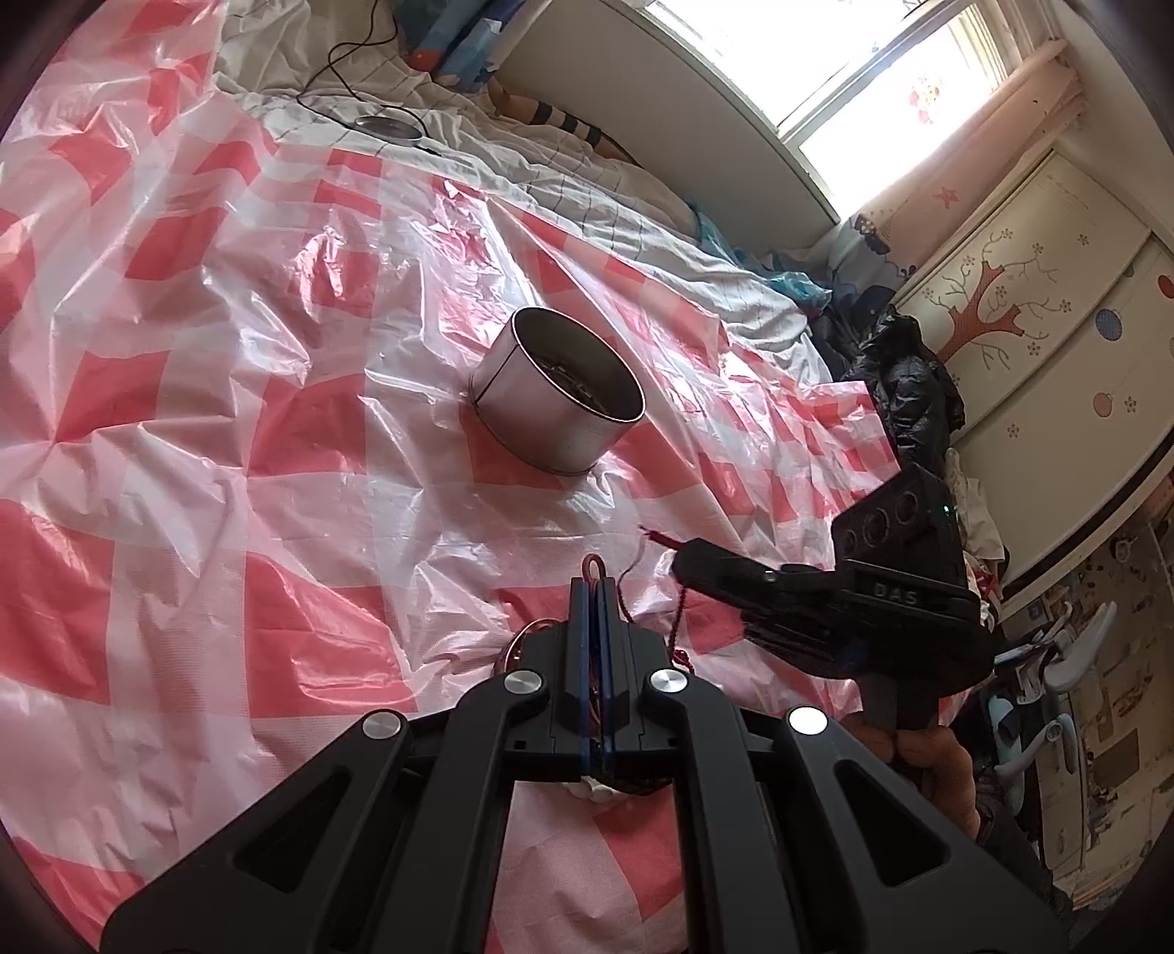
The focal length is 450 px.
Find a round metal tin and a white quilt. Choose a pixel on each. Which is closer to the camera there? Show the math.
Round metal tin: pixel (562, 393), depth: about 22.5 cm
White quilt: pixel (557, 169), depth: about 69.9 cm
Compare the depths: 22.5 < 69.9
Closer to the camera: round metal tin
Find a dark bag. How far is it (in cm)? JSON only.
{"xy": [910, 382], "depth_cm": 86.9}
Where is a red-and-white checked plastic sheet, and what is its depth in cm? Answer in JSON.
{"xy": [220, 382], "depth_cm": 14.6}
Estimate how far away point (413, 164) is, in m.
0.402
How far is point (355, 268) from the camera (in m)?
0.232
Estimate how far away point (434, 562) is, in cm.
17.9
